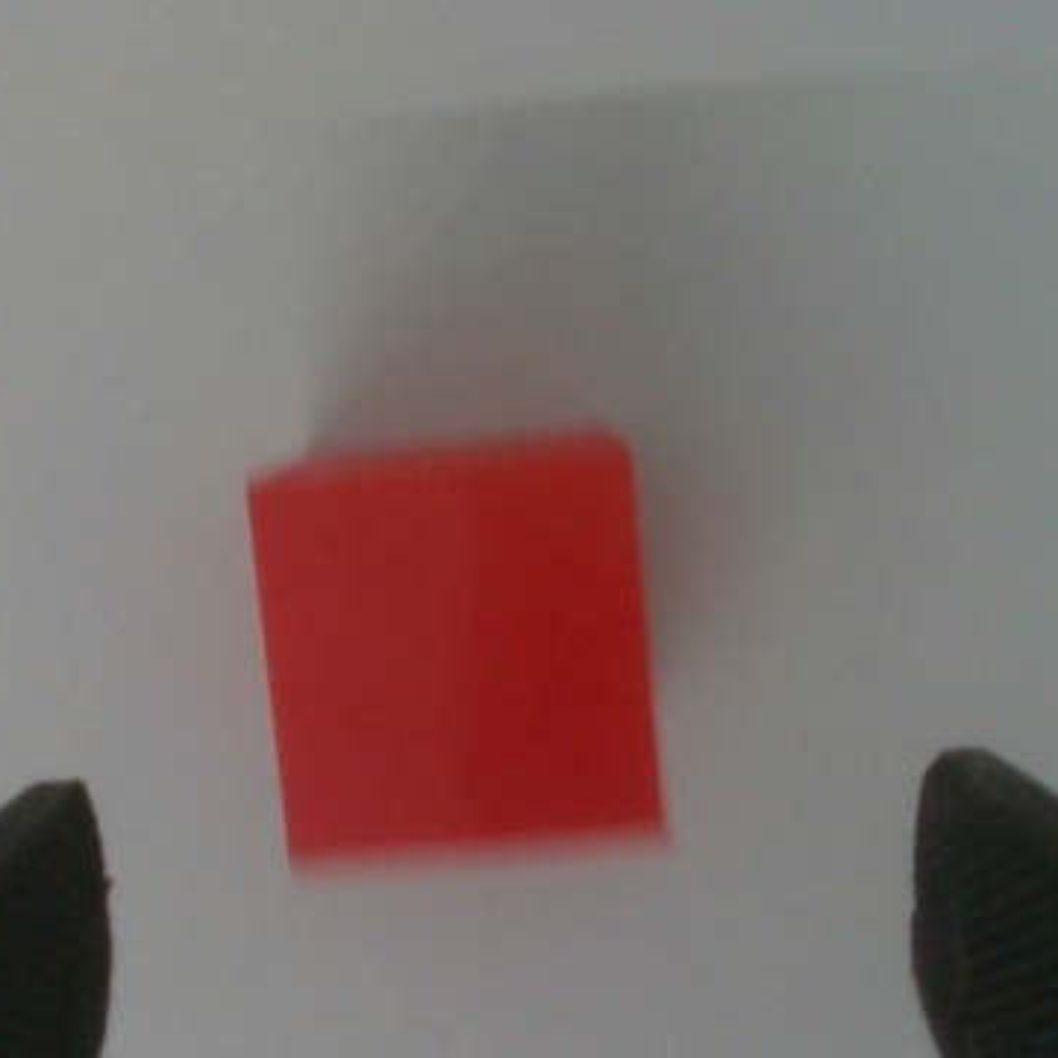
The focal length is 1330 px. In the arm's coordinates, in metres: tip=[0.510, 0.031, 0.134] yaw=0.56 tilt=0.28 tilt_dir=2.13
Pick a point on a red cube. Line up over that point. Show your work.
Red cube: pixel (451, 559)
Where the gripper would land: (512, 745)
Gap right in the picture ≈ -0.007 m
Gap up in the picture ≈ 0.024 m
Picture right, in the arm's axes = (cos(yaw), sin(yaw)) = (cos(0.56), sin(0.56)) = (0.847, 0.531)
Picture up, in the arm's axes = (-sin(yaw), cos(yaw)) = (-0.531, 0.847)
Move = gap right × picture right + gap up × picture up = -0.007 × (0.847, 0.531) + 0.024 × (-0.531, 0.847) = (-0.019, 0.017) m
Goal = tip + move = (0.510, 0.031) + (-0.019, 0.017) = (0.491, 0.048) m
Distance to move = √((-0.019)² + 0.017²) = 0.025 m
Lined up before moving (within 0.02 m)? 0.025 ≥ 0.02, so no
